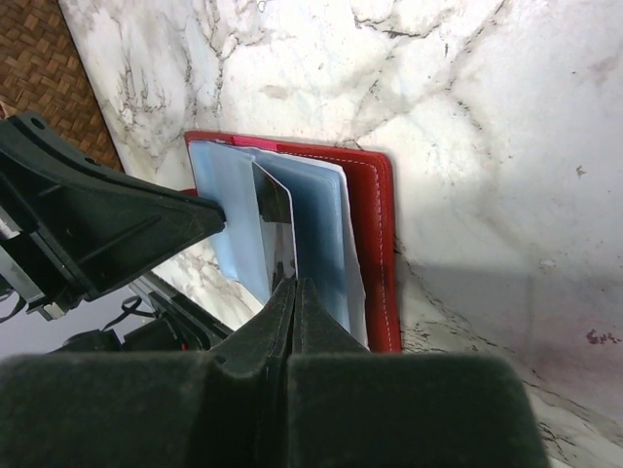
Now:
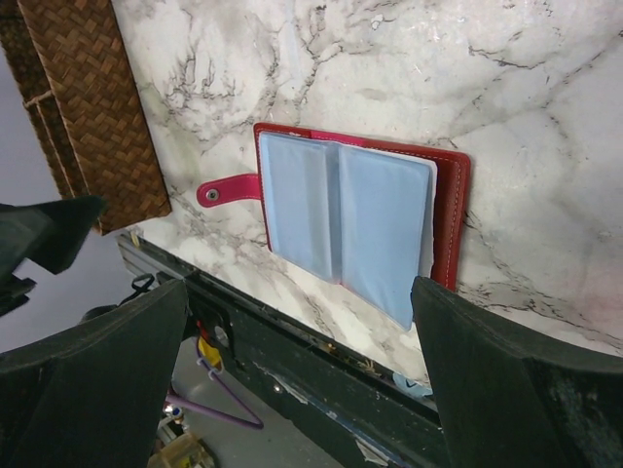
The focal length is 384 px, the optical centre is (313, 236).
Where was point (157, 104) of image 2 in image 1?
[115, 122]
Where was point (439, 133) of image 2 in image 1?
[343, 133]
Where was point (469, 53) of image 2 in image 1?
[356, 25]
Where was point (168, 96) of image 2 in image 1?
[121, 112]
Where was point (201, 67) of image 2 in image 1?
[137, 79]
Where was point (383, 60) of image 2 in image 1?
[276, 49]
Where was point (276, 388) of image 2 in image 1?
hidden
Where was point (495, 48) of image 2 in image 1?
[382, 14]
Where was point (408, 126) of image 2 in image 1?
[312, 127]
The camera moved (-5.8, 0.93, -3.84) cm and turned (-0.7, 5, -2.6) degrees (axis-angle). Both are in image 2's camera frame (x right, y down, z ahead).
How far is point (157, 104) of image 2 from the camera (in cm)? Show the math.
In image 1: (115, 122)
Lens distortion: small
Without the rotation = (115, 122) rotated by (0.7, -5, 2.6) degrees = (75, 101)
Parallax in x = 75 - 157 = -82 px
Pixels from centre = 75 - 313 = -238 px
Depth = (focal length · move right - pixels from centre · move ahead) / parallax = (384 · (-5.8) - (-238) · (-3.84)) / (-82) = (-2227.2 - 913.92) / (-82) = -3141.12 / (-82) = 38.3 cm
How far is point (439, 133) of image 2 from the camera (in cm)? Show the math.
In image 1: (343, 133)
Lens distortion: small
Without the rotation = (343, 133) rotated by (0.7, -5, 2.6) degrees = (314, 129)
Parallax in x = 314 - 439 = -125 px
Pixels from centre = 314 - 313 = 1 px
Depth = (focal length · move right - pixels from centre · move ahead) / parallax = (384 · (-5.8) - 1 · (-3.84)) / (-125) = (-2227.2 - (-3.84)) / (-125) = -2223.36 / (-125) = 17.8 cm
